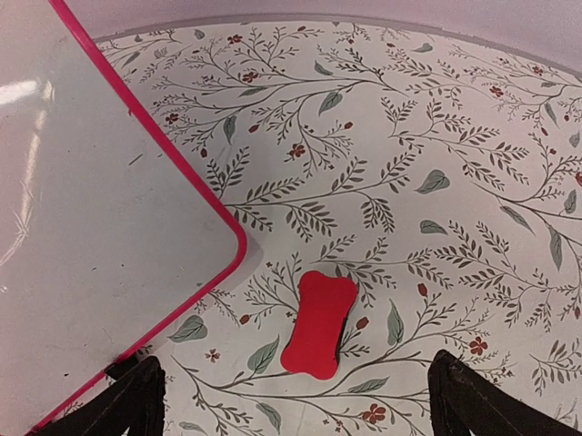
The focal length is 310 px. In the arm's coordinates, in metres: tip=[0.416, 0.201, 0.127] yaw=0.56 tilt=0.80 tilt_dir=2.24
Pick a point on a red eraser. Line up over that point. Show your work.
Red eraser: pixel (318, 322)
Where the gripper would land: (314, 351)
Offset right in the image ≈ 0.004 m
Offset up in the image ≈ 0.019 m
Image right, in the arm's axes = (cos(yaw), sin(yaw)) = (cos(0.56), sin(0.56)) = (0.847, 0.531)
Image up, in the arm's axes = (-sin(yaw), cos(yaw)) = (-0.531, 0.847)
Move = offset right × image right + offset up × image up = 0.004 × (0.847, 0.531) + 0.019 × (-0.531, 0.847) = (-0.007, 0.018) m
Goal = tip + move = (0.416, 0.201) + (-0.007, 0.018) = (0.409, 0.219) m
Length of the move = √((-0.007)² + 0.018²) = 0.019 m
Lined up already (within 0.02 m)? 0.019 < 0.02, so yes
